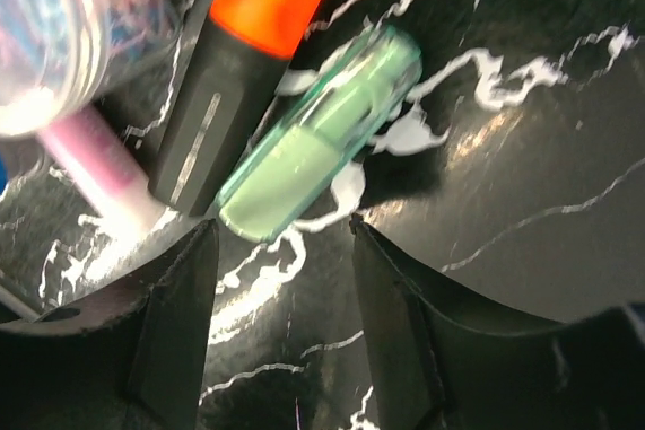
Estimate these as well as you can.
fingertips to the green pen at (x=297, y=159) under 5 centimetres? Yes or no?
yes

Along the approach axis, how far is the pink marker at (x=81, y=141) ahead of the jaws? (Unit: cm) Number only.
2.3

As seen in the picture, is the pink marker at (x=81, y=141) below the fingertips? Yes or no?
no

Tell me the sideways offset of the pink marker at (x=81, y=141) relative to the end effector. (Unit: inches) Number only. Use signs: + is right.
-2.7

